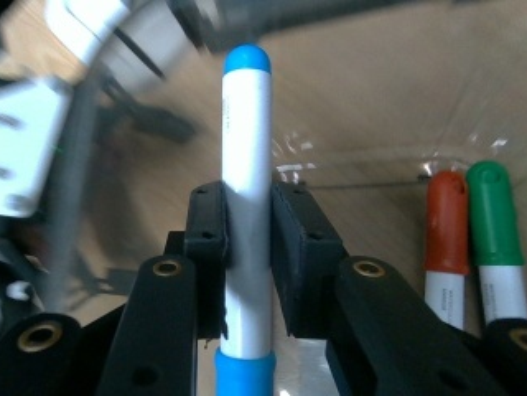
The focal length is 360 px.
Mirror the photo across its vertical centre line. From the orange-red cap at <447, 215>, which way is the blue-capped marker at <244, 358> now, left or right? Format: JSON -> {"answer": "right"}
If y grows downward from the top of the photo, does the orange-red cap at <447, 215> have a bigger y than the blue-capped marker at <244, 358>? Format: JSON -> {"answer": "no"}
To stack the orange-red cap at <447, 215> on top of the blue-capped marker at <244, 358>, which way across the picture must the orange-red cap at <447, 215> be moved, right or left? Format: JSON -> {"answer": "left"}
